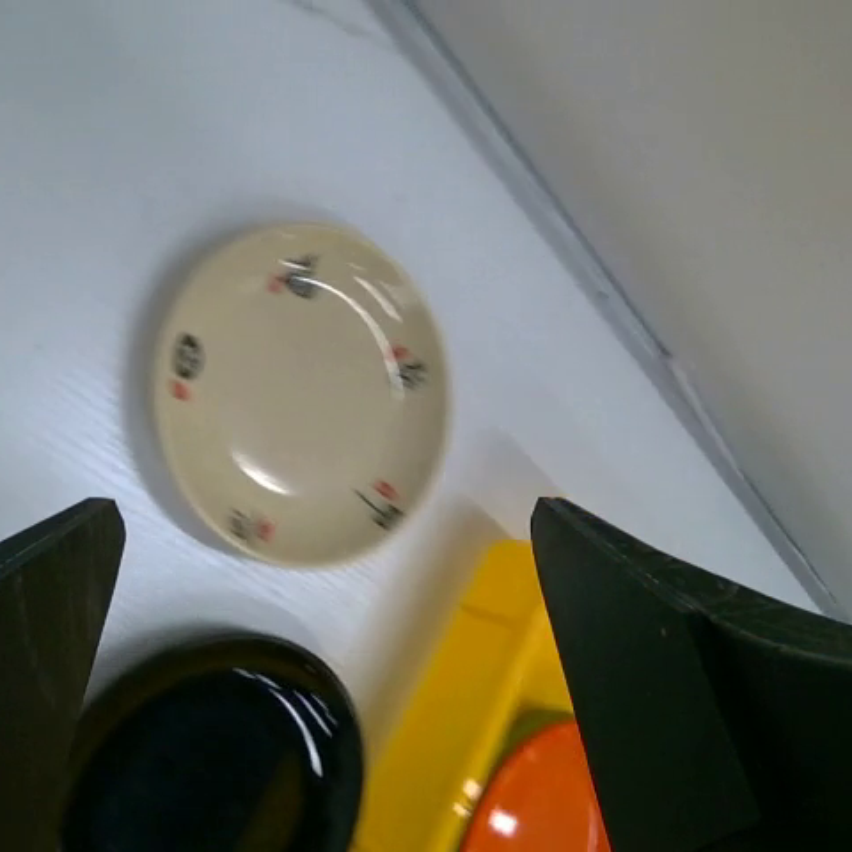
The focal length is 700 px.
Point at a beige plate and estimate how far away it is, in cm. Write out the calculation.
Pixel: (300, 382)
Opposite edges: (300, 226), (300, 563)
Size in pixels = 563 - 226 = 337 px
Actual size ~ 14.9 cm
Distance from the camera = focal length * actual size / size in pixels = 700 * 14.9 / 337 = 30.9 cm
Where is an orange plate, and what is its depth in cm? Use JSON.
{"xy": [536, 806], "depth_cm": 37.7}
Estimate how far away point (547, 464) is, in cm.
41.6
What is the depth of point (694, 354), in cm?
48.8
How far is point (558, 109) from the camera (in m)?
0.375
